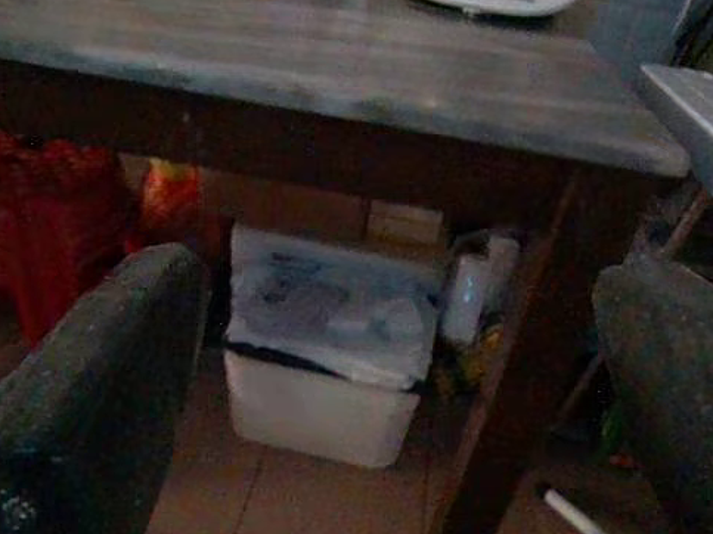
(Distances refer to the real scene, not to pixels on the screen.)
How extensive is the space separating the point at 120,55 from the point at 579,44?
53.8 cm

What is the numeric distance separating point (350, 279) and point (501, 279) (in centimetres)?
24.8

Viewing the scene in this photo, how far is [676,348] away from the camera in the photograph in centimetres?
7.9

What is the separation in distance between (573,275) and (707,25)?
2.035 ft

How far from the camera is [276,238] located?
1.04 metres

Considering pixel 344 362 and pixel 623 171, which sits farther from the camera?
pixel 344 362

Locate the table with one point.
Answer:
[310,46]

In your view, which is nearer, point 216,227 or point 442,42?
point 442,42

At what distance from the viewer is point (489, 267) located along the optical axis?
985 millimetres

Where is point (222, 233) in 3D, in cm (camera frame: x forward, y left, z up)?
(111.4, 25.2, 6.2)

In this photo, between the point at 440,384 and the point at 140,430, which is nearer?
the point at 140,430

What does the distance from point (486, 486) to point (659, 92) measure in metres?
0.47

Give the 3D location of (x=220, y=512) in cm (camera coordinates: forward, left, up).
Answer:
(92.2, 20.8, -37.6)

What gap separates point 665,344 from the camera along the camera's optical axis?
8.1cm

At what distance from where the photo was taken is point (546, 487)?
0.99 meters

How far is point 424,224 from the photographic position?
1.05 m

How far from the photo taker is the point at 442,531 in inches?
29.34

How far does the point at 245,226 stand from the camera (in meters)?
1.06
